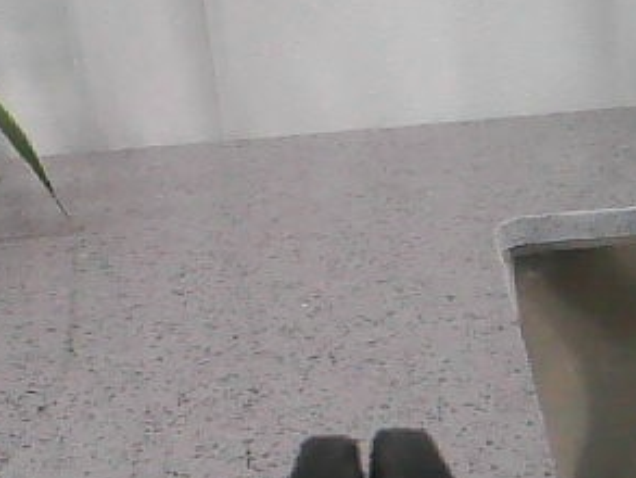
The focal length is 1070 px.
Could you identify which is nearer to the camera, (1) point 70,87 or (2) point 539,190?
(2) point 539,190

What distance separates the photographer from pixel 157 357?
41.0 centimetres

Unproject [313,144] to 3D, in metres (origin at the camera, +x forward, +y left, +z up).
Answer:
(0.635, 0.002, 0.056)

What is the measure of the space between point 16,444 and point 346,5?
0.349 m

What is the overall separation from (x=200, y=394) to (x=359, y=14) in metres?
0.314

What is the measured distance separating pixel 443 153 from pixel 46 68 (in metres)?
0.238

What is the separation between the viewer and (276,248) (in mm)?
502

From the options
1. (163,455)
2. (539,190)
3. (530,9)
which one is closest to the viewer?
(163,455)

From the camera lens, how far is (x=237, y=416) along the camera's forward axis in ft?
1.192

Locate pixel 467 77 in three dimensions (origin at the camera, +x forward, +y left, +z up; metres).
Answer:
(0.645, -0.091, 0.098)

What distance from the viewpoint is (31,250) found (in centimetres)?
53.4

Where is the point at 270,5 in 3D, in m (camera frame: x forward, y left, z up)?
(0.618, 0.027, 0.134)

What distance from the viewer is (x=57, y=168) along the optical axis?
25.12 inches

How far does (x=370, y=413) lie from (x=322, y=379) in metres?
0.031

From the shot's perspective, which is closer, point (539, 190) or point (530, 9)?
point (539, 190)

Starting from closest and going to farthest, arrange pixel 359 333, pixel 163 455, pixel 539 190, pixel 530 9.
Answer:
pixel 163 455 → pixel 359 333 → pixel 539 190 → pixel 530 9

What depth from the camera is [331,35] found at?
62.8 cm

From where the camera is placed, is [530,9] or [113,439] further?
[530,9]

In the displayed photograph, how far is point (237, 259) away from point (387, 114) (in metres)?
0.196

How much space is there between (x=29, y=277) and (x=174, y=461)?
18.9 cm

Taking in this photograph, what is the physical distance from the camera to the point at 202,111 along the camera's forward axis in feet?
2.124

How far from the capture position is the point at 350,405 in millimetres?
361

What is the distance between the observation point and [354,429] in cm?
34.7
